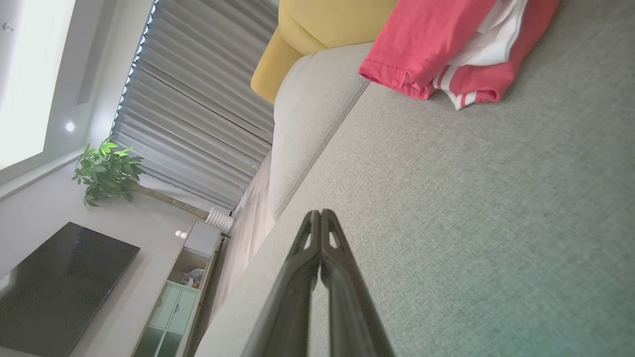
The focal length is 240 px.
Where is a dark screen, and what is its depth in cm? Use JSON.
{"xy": [54, 283], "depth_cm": 188.2}
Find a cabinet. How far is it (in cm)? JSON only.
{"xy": [179, 298], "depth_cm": 216.7}
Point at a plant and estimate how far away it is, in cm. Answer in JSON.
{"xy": [106, 171], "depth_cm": 277.4}
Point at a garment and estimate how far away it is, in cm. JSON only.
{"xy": [446, 45], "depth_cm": 16.5}
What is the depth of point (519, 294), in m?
0.11
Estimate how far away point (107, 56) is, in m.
2.91
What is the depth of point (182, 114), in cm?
341.1
